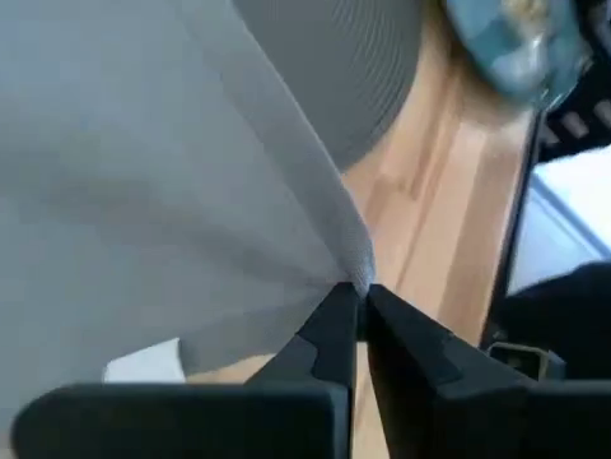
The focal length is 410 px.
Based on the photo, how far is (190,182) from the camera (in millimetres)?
192

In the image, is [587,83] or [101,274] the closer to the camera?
[101,274]

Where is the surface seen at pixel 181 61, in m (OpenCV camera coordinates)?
(-0.062, -0.084, 0.210)

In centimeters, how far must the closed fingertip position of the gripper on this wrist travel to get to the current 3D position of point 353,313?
2.4

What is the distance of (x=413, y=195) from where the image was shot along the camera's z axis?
295 millimetres

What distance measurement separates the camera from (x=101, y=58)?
195mm

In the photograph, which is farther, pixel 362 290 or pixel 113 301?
pixel 113 301

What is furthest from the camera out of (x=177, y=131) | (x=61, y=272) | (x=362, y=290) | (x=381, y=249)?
(x=381, y=249)

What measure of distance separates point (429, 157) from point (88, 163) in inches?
8.98

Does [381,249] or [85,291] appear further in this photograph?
[381,249]

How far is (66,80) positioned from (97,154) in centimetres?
3.5

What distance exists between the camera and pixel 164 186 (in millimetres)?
191

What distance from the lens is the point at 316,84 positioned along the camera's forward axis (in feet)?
0.864

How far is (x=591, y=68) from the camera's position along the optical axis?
486mm

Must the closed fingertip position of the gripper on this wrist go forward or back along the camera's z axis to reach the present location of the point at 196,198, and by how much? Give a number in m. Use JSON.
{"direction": "forward", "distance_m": 0.081}

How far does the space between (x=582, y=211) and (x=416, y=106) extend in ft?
6.888

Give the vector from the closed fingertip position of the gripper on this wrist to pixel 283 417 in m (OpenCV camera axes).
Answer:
(-0.018, -0.004, -0.074)

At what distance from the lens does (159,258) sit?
18.4 cm

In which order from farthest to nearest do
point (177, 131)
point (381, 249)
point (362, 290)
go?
point (381, 249)
point (177, 131)
point (362, 290)

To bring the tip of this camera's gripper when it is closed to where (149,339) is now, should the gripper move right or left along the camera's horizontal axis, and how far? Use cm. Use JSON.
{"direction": "left", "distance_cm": 8.2}

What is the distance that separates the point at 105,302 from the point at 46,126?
79 millimetres

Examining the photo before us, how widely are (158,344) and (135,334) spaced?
0.010 metres

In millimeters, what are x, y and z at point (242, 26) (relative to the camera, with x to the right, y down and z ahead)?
(-35, -115, 235)

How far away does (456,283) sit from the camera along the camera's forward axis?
1.006 ft

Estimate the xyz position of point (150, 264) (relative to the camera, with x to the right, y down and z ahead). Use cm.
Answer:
(-6.7, 1.5, 18.3)

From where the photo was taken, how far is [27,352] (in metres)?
0.164

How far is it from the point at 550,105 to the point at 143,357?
0.389 meters
